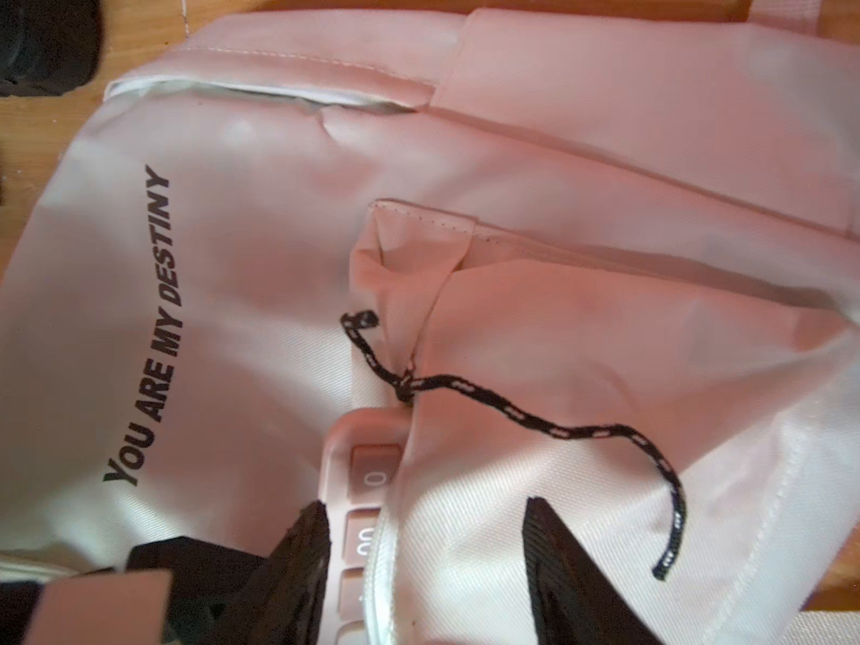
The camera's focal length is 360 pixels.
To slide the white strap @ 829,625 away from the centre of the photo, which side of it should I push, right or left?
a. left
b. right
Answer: a
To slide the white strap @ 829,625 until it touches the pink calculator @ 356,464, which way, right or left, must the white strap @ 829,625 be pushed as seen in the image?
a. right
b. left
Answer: b
